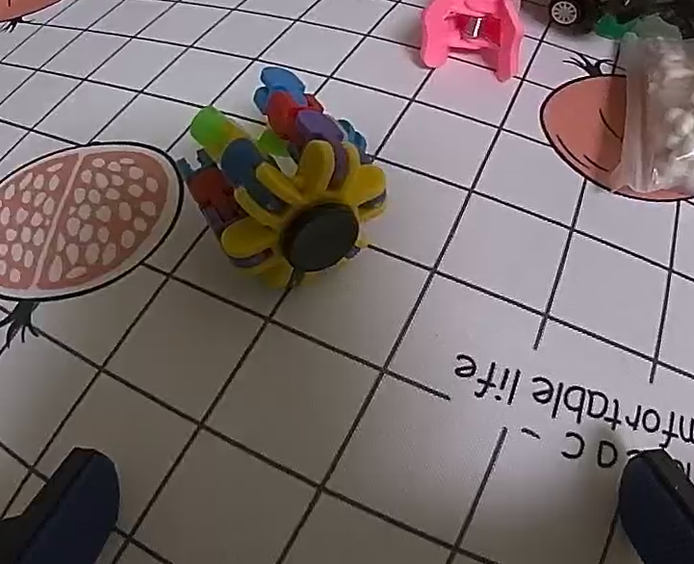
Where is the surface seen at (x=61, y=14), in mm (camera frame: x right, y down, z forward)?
(-124, -115, 216)

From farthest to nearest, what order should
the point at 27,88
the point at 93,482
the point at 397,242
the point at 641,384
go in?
the point at 27,88 > the point at 397,242 > the point at 641,384 > the point at 93,482

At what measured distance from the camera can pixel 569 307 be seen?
0.416 ft

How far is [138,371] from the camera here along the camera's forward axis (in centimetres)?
12.0

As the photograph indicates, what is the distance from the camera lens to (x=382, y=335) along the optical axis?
0.124 m

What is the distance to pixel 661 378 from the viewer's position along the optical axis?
0.115 metres

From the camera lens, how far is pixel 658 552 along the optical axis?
8.4 cm

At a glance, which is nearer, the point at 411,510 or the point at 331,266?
the point at 411,510

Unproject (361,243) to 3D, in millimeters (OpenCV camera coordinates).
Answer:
(3, -9, 138)

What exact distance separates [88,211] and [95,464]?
76 mm

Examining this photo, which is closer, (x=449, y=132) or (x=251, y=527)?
(x=251, y=527)

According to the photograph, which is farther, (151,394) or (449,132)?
(449,132)

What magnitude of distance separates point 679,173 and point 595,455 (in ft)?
0.288

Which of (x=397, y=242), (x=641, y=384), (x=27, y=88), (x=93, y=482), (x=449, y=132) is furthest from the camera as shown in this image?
(x=27, y=88)

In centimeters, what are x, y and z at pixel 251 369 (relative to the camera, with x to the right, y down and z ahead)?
(-2.0, 1.8, 12.0)

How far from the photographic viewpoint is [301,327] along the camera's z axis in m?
0.125

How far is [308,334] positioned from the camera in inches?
4.91

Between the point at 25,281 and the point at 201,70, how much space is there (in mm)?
90

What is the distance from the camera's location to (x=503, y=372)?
11.8 cm

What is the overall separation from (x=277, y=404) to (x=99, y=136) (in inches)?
4.13

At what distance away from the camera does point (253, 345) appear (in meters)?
0.124

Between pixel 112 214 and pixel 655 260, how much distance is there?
0.460 ft
